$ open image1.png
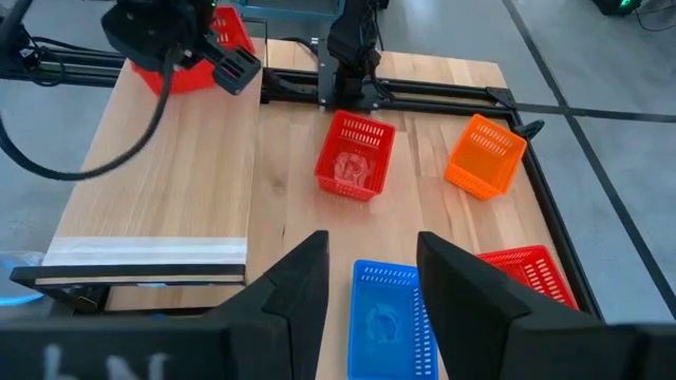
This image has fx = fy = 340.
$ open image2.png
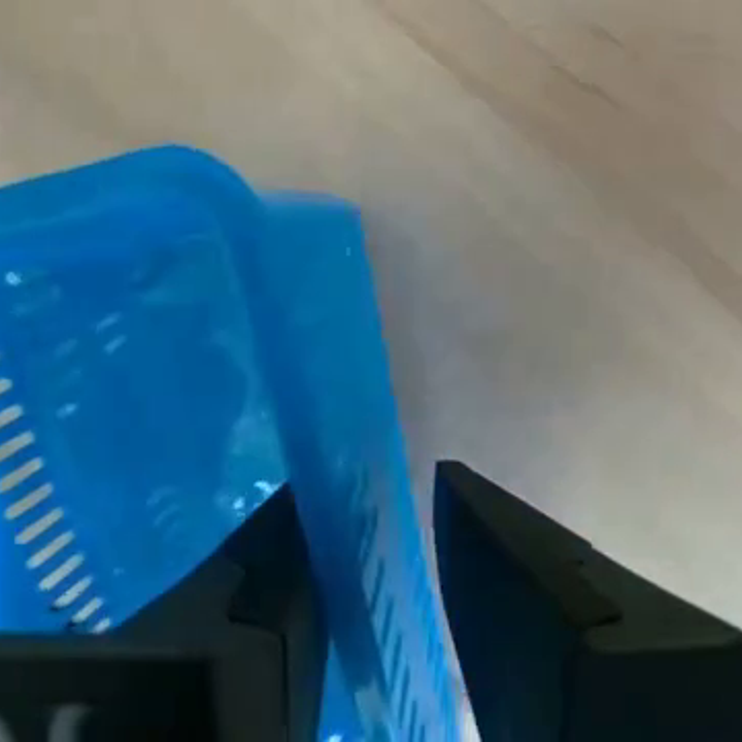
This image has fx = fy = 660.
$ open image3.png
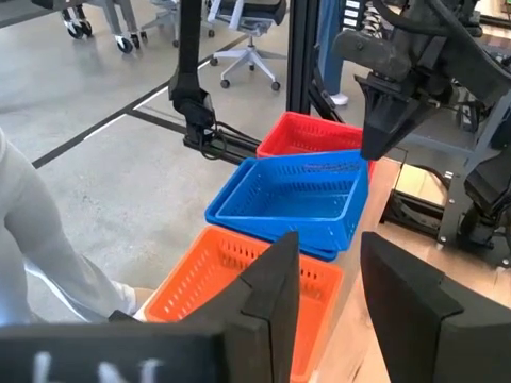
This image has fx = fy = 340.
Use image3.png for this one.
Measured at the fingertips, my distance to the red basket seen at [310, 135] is 428 mm.
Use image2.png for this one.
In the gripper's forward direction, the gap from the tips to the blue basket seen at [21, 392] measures 39 mm.
